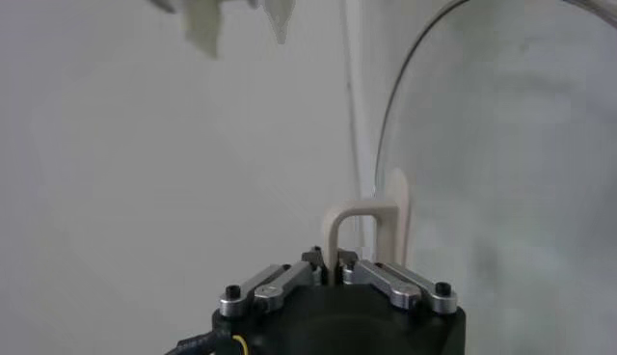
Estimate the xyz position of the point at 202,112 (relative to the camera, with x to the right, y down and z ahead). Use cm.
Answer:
(-18.9, -11.9, 55.1)

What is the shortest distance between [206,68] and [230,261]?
1.180 ft

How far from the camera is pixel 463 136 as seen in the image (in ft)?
0.79

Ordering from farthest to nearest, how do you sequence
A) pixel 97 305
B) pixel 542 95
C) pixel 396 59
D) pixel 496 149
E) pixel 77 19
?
pixel 97 305 > pixel 77 19 > pixel 396 59 > pixel 496 149 > pixel 542 95

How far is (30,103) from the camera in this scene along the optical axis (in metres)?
0.52

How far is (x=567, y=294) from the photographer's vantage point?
166mm

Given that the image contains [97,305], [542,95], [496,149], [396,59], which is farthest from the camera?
[97,305]

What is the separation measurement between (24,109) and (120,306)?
0.39 metres

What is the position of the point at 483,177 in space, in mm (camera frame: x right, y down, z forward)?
(121, -2, 222)

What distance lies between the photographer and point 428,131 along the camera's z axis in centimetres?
29.5

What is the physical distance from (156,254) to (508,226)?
0.59 meters

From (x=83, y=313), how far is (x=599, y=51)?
0.81 metres

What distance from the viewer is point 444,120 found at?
0.864 feet

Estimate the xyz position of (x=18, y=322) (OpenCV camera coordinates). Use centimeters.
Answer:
(-56.1, 27.2, 60.3)

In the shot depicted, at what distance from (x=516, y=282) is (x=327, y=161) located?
1.375 ft

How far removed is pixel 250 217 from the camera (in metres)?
0.60

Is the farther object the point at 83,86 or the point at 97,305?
the point at 97,305

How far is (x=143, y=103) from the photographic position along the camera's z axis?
537 millimetres

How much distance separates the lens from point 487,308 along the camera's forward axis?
0.779 feet

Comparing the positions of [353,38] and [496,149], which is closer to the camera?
[496,149]

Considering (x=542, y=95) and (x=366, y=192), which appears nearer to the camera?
(x=542, y=95)

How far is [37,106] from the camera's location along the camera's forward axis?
0.52 meters

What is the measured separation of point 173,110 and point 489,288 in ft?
1.72
